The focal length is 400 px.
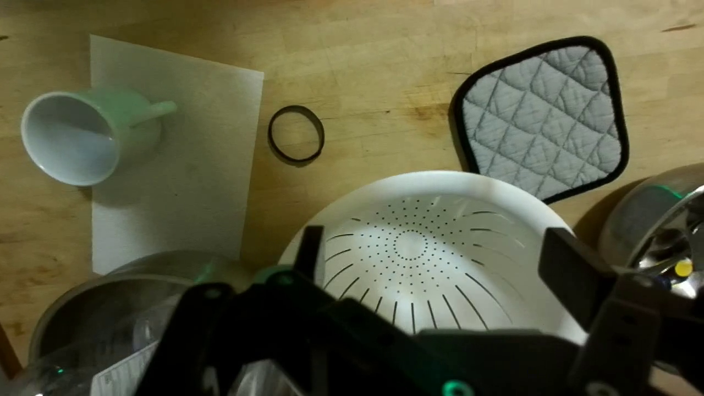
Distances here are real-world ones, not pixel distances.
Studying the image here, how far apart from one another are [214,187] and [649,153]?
0.476 m

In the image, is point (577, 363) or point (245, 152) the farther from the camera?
point (245, 152)

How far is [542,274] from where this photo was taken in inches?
6.26

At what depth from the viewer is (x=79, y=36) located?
40.7cm

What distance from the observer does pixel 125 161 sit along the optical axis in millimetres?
358

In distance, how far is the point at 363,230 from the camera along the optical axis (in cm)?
45.5

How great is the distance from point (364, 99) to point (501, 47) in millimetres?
144

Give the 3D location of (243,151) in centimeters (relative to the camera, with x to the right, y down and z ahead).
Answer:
(-12.2, -5.2, 44.0)

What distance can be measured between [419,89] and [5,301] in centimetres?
58.2

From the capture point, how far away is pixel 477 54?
1.316 ft

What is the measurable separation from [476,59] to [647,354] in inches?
14.57

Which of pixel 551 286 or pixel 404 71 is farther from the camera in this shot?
pixel 404 71

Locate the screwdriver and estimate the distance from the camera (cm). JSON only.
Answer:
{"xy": [683, 268], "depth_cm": 42.8}

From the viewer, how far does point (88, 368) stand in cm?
36.9

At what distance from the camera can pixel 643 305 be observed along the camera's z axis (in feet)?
0.327

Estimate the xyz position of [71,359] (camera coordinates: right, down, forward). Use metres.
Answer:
(-0.256, 0.145, 0.364)

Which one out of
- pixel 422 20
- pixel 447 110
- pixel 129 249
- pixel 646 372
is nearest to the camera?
pixel 646 372

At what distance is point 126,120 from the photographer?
0.346 metres
